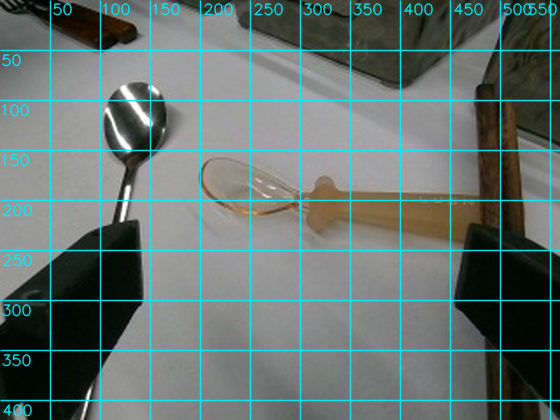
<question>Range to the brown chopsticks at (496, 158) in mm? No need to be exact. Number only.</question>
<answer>148</answer>
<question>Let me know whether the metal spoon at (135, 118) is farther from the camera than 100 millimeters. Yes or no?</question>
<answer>Yes</answer>
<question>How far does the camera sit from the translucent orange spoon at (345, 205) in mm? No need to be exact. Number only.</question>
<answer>161</answer>
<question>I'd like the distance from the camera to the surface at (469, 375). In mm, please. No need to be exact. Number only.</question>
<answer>124</answer>
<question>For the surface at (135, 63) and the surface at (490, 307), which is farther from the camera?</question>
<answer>surface at (135, 63)</answer>
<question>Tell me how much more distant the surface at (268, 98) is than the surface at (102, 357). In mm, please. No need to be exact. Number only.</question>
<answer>156</answer>
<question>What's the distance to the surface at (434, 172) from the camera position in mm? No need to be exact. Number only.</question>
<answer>179</answer>
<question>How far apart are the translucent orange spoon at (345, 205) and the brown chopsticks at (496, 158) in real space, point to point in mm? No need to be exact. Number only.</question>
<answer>59</answer>
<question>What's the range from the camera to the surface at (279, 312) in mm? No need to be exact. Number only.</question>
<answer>142</answer>
